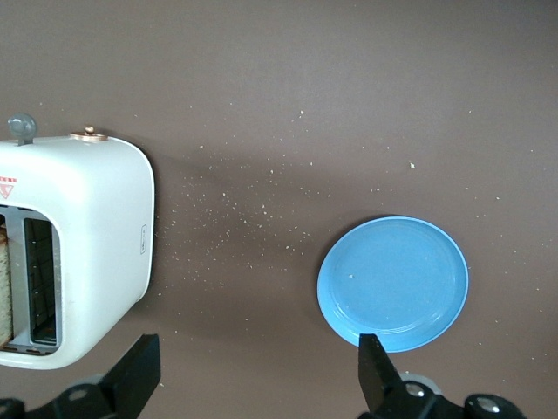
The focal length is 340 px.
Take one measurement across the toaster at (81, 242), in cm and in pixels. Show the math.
Real size: about 15.9 cm
Edge pixels: (8, 242), (153, 242)
Apparent size = 153 - 8 = 145 px
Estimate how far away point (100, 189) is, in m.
0.316
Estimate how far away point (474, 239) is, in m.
0.450
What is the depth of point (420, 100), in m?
0.408
